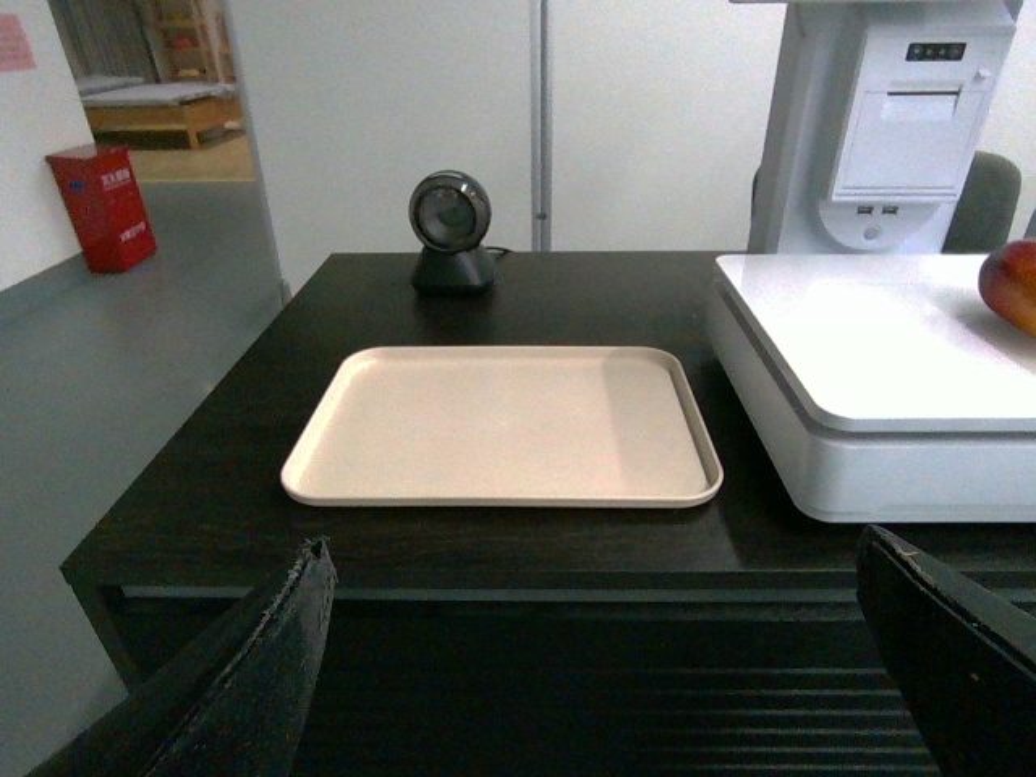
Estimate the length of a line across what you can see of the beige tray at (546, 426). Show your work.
True size ≈ 29.9 cm
Endpoints: (306, 426), (703, 426)
Size in the image = 703 - 306 = 397 px
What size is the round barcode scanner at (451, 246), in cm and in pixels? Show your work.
True size ≈ 13.5 cm
Endpoints: (450, 170), (453, 295)
Size in the image = √((453 - 450)² + (295 - 170)²) = 125 px
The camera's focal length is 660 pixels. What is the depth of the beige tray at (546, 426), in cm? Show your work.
Depth = focal length × true size / size in the image = 660 × 29.9 / 397 = 49.7 cm
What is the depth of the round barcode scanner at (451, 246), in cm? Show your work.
Depth = focal length × true size / size in the image = 660 × 13.5 / 125 = 71.3 cm
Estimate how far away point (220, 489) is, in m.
0.450
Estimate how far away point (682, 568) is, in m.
0.381
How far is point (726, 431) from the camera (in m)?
0.500
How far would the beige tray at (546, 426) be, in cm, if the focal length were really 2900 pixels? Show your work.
Depth = focal length × true size / size in the image = 2900 × 29.9 / 397 = 218.4 cm
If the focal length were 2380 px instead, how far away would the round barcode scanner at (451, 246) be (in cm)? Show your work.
Depth = focal length × true size / size in the image = 2380 × 13.5 / 125 = 257.0 cm
